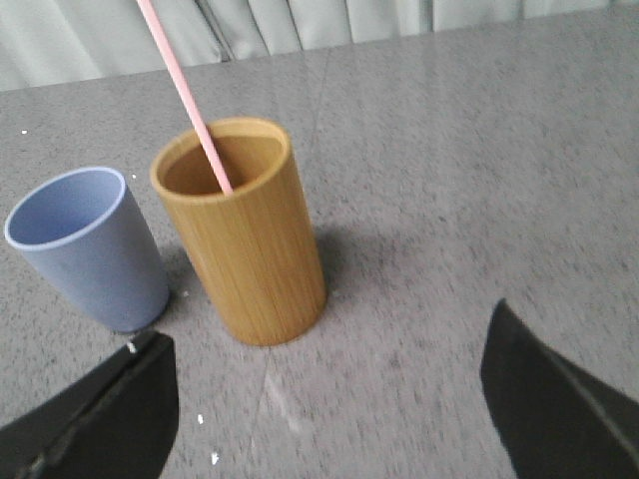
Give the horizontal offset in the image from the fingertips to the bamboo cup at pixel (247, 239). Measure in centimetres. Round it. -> left 4 centimetres
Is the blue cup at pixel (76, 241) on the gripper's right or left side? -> left
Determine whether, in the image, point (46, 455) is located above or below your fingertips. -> below
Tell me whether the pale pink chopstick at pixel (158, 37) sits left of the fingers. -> yes
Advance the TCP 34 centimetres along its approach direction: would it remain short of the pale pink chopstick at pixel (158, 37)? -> no
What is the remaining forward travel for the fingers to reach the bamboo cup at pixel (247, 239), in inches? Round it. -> 6 inches
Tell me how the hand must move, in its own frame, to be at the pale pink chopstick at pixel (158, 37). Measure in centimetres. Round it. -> left 9 centimetres, up 7 centimetres, forward 20 centimetres
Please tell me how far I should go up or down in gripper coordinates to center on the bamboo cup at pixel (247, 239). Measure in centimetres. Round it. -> down 3 centimetres
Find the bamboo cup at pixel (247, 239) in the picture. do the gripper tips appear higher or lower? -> lower
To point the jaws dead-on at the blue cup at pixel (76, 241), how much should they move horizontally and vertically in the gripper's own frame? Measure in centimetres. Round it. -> left 15 centimetres, down 4 centimetres
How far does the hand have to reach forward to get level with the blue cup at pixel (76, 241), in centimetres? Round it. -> 17 centimetres
